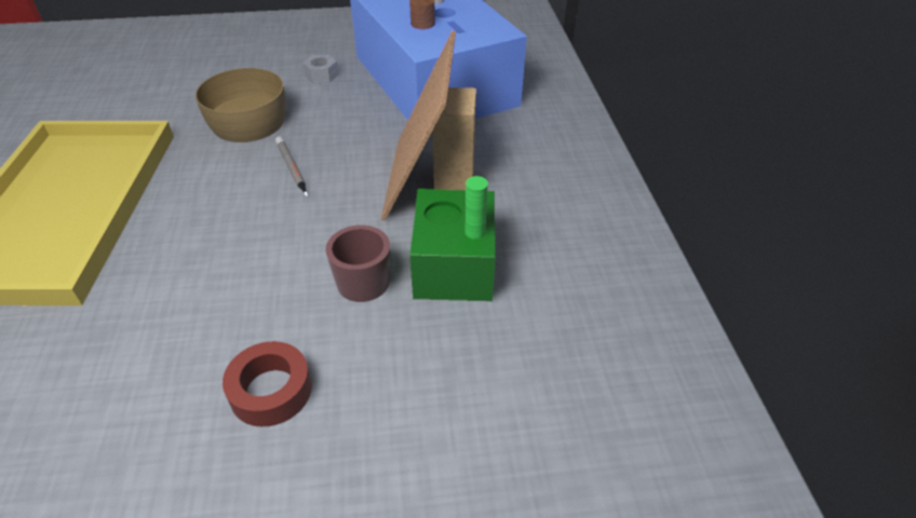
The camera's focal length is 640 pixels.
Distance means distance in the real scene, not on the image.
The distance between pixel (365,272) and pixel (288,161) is 19 cm.
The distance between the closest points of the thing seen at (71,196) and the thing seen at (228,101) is 3 cm.
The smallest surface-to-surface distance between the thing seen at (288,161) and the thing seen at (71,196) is 10 cm.
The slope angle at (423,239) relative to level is 0 deg.
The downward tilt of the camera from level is 45 deg.
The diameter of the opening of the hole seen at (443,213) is 3 cm.
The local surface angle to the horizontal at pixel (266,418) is 90 deg.
